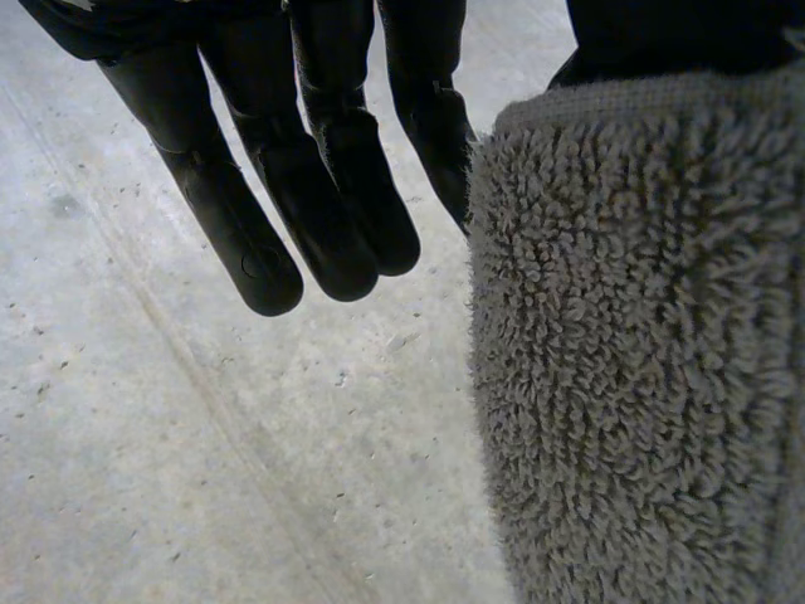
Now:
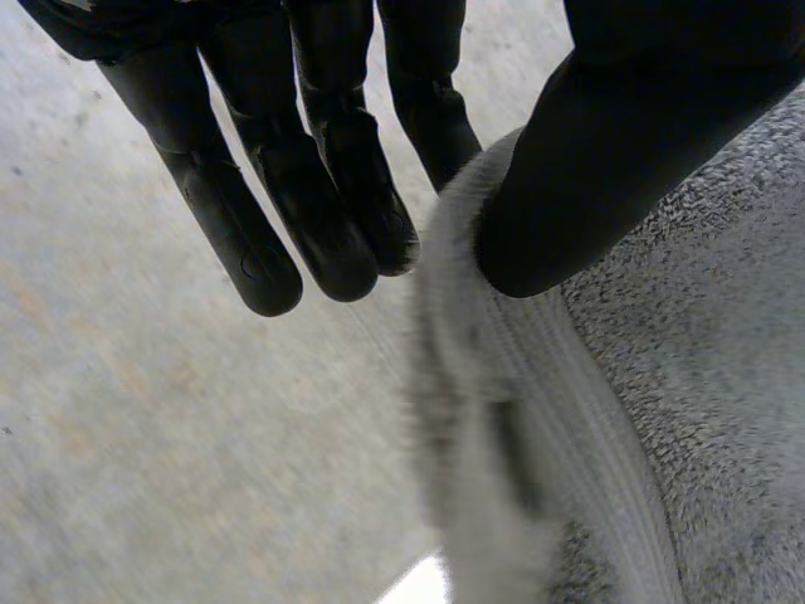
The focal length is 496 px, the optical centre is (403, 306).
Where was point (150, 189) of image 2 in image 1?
[103, 459]
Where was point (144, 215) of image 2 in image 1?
[91, 490]
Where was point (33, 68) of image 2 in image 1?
[6, 344]
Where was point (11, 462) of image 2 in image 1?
out of view
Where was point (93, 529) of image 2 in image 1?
out of view
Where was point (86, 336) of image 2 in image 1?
out of view
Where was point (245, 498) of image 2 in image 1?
out of view
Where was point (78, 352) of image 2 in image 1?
out of view
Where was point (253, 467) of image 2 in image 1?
out of view
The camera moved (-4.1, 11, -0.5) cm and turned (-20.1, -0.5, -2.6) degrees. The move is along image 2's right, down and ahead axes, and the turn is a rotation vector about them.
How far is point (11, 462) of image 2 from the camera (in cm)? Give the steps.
Same point in image 1: out of view, so can't triangulate
Depth ~ 57.9 cm
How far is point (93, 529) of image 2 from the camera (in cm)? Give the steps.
Same point in image 1: out of view, so can't triangulate
Depth ~ 59.5 cm
